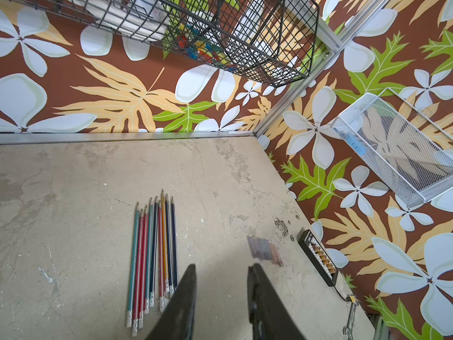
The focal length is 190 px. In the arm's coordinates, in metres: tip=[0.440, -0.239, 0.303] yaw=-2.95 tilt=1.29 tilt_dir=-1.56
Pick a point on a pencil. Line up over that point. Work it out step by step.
Pencil: pixel (134, 237)
Going straight down, the gripper lands at: (114, 334)
Error right in the picture ≈ -0.014 m (measured parallel to the ground, though from here the point appears right of the landing spot)
Error up in the picture ≈ 0.127 m
Picture right, in the arm's axes = (cos(yaw), sin(yaw)) = (cos(-2.95), sin(-2.95)) = (-0.982, -0.190)
Picture up, in the arm's axes = (-sin(yaw), cos(yaw)) = (0.190, -0.982)
Move = error right × picture right + error up × picture up = -0.014 × (-0.982, -0.190) + 0.127 × (0.190, -0.982) = (0.038, -0.122) m
Goal = tip + move = (0.440, -0.239) + (0.038, -0.122) = (0.478, -0.361) m
Distance to move = √(0.038² + (-0.122)²) = 0.128 m
Lined up before moving (within 0.02 m)? 0.128 ≥ 0.02, so no
